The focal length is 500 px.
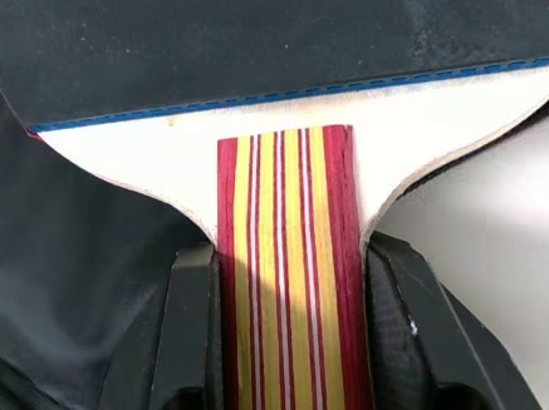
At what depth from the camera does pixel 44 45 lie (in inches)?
4.30

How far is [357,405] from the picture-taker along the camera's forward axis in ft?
0.242

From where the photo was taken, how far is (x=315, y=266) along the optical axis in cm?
7.8

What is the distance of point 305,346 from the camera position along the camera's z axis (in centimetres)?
7.4

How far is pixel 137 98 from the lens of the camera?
0.339 ft

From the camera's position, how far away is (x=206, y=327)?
0.065 meters

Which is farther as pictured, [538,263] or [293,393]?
[538,263]

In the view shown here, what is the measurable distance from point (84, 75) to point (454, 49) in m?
0.076

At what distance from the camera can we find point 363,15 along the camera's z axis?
99 mm

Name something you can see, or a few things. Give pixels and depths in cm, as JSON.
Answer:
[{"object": "table tennis paddle", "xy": [283, 40], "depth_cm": 10.1}]

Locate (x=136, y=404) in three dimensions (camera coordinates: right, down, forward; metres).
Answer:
(-0.017, 0.024, 0.058)

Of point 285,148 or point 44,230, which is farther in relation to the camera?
point 44,230

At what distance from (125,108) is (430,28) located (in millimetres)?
63

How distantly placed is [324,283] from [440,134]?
0.038 meters

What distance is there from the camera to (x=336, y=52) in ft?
0.323

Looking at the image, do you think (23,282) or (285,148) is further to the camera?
(23,282)

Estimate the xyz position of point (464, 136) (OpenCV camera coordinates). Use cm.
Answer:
(3.5, -1.3, 9.3)

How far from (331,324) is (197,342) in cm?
2.2
